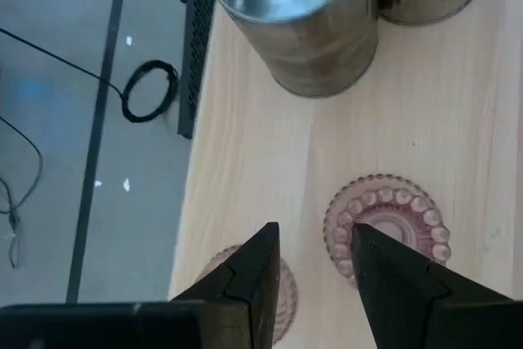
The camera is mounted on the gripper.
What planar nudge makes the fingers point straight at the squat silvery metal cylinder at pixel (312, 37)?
right by 0.3 centimetres; up by 6.7 centimetres

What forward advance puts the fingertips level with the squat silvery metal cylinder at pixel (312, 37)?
approx. 5.5 centimetres

